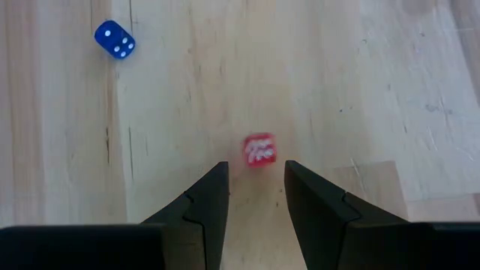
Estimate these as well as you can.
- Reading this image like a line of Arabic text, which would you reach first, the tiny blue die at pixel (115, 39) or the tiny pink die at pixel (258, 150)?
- the tiny pink die
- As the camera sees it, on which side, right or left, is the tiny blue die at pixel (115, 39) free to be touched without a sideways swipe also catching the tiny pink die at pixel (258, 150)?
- left
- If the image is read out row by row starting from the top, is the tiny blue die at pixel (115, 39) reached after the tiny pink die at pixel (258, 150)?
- no
